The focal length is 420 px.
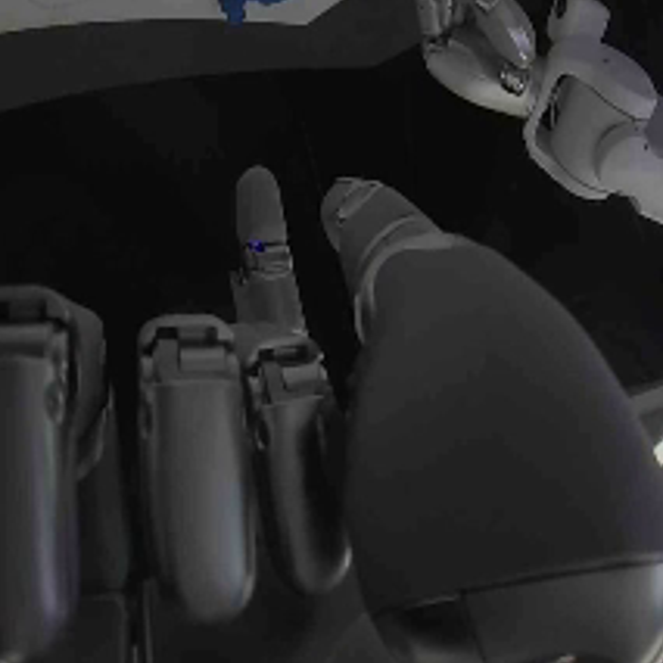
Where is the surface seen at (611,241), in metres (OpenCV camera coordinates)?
(0.790, -0.191, 1.005)

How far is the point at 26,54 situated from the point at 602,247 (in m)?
1.260

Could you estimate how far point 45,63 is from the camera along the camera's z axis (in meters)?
0.258

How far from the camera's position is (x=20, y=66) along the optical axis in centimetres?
24.3

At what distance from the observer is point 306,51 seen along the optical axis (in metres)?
0.545

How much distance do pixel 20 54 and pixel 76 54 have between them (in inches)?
2.06

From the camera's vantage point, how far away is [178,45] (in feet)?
1.167

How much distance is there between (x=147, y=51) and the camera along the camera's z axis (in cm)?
33.4

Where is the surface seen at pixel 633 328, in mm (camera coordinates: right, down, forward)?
(937, 11, 1098)

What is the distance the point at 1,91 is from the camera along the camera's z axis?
0.841ft

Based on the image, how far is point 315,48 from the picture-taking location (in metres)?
0.550

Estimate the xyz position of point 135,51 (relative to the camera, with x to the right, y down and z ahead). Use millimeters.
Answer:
(-182, -199, 322)

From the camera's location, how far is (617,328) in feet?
3.610

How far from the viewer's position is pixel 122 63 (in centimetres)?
33.3
